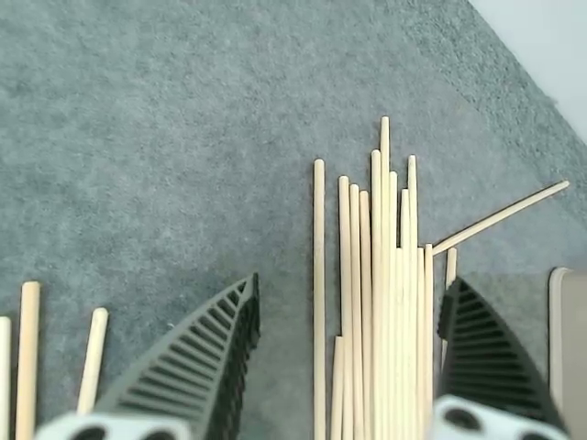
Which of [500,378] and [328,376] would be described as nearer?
[500,378]

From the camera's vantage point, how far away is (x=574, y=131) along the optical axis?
1.314 feet

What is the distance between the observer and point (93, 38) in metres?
0.184

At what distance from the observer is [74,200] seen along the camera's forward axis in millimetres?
170

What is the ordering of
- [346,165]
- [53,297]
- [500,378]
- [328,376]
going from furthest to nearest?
[346,165]
[328,376]
[53,297]
[500,378]

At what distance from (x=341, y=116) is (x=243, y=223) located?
0.095 m

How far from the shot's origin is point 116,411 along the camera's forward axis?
7.6 cm

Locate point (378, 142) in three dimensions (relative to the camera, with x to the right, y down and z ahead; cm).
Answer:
(5.5, -5.0, 26.4)

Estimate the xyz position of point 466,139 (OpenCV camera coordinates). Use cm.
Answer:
(13.0, -6.1, 31.1)

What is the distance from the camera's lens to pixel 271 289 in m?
0.209

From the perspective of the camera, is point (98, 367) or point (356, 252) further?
point (356, 252)

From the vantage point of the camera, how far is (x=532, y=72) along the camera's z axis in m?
0.372

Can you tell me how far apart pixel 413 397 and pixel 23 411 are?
0.637 ft

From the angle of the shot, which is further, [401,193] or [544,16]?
[544,16]

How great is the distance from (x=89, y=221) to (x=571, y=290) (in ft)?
1.120

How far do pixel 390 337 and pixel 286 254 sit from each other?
8.0 centimetres

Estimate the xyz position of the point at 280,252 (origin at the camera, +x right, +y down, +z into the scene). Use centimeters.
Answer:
(-0.6, 1.6, 21.5)

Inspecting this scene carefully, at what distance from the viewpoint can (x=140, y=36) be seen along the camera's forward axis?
0.195 m

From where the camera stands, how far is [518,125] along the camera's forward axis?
0.352 m

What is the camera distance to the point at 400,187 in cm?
26.7

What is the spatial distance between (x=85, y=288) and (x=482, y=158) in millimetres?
285

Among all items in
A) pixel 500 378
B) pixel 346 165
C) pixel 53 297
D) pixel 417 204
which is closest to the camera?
pixel 500 378

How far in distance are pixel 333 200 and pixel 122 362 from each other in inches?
5.32
